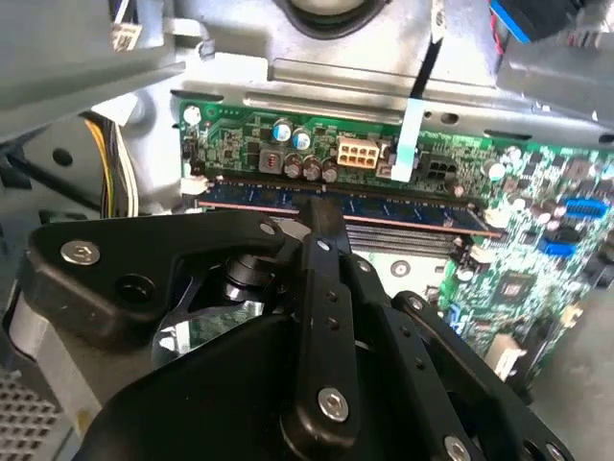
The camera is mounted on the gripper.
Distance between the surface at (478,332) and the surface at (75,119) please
265 millimetres
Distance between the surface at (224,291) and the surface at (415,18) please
152 millimetres
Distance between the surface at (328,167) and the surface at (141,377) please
135 millimetres
